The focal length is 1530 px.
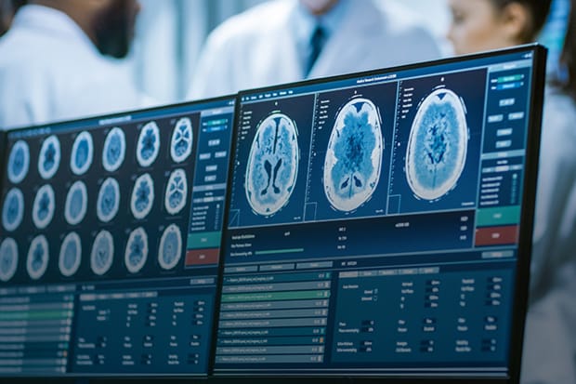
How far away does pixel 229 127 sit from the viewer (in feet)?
6.48

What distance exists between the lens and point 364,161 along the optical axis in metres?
1.79

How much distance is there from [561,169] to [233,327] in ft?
4.12

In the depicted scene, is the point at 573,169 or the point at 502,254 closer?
the point at 502,254

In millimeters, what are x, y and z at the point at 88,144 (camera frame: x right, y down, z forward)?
(-284, -68, 2186)

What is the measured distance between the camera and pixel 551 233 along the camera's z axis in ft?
9.64

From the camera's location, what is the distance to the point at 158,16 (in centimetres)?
372

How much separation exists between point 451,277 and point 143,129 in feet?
2.03

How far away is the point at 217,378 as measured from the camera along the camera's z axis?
1.86m

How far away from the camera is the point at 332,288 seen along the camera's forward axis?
1766mm

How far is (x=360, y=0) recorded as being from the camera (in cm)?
327

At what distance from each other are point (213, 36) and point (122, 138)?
1.42 metres

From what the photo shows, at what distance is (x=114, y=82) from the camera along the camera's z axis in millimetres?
3707

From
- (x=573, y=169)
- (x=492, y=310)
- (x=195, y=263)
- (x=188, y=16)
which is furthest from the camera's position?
(x=188, y=16)

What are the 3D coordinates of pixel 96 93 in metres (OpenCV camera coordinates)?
(-0.46, -0.23, 3.65)

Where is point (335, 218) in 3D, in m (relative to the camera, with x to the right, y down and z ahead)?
(0.06, 0.03, 1.79)

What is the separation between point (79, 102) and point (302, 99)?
178 cm

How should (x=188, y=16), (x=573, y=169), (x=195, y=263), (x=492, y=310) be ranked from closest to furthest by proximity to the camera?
(x=492, y=310) → (x=195, y=263) → (x=573, y=169) → (x=188, y=16)

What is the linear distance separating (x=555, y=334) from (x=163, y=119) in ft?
3.66

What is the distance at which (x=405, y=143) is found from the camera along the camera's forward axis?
5.73 ft

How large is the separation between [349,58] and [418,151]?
1.52 m

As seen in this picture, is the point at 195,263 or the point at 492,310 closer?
the point at 492,310

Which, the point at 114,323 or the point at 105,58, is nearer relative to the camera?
the point at 114,323
